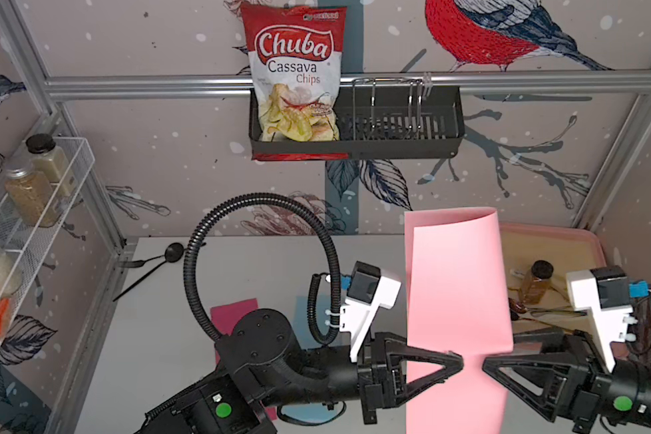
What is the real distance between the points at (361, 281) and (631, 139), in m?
0.898
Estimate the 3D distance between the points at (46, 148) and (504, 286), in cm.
76.3
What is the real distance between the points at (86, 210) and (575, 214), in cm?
121.1
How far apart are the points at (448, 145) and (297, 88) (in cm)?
31.2
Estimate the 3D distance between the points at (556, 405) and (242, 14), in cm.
78.6
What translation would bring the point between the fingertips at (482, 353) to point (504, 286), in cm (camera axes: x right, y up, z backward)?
0.9, 6.9, 3.7
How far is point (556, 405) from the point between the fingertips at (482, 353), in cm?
8.2
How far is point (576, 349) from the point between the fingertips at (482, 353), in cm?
8.6
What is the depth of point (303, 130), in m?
0.880
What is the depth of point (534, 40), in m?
0.925
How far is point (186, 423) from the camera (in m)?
0.471
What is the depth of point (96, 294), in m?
1.183
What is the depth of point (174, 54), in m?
0.931
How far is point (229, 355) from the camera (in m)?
0.432
